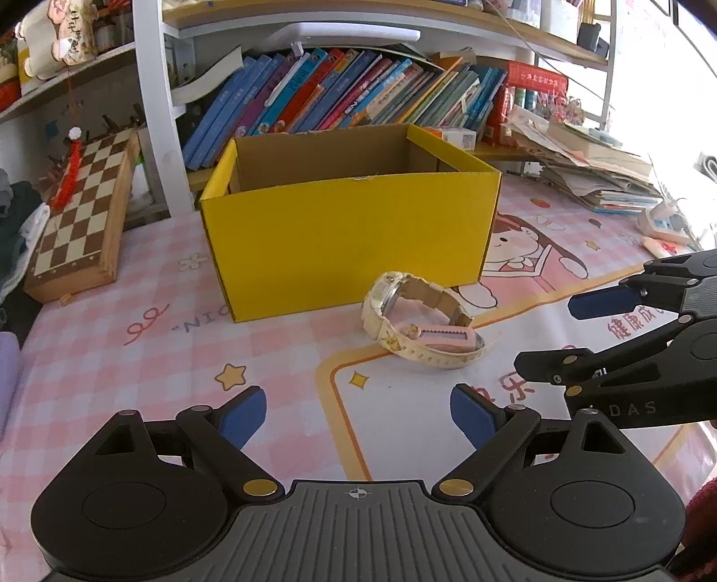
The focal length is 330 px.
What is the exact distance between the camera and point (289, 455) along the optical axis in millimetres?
194

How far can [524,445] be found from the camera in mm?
75

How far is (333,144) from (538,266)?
0.294m

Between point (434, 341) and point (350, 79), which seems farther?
point (350, 79)

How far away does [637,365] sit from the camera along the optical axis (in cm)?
9.4

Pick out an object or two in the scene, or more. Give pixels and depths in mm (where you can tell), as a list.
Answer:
- cream watch (419, 320)
- yellow box (350, 237): 252 mm
- mat (157, 358): 250 mm

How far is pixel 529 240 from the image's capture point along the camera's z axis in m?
0.395

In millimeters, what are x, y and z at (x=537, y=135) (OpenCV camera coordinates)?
(336, -329, 506)

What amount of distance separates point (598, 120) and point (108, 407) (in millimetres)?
1034

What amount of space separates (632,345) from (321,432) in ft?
0.606

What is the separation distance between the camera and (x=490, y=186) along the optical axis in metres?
0.250

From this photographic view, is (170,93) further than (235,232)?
Yes

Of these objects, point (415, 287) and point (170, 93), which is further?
point (170, 93)

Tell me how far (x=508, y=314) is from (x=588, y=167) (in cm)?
36.1

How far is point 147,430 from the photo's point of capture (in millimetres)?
78

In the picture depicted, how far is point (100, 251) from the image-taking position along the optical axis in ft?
0.983

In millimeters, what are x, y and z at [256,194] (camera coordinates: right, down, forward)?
(-70, -78, 211)

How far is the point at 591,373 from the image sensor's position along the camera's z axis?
118 mm
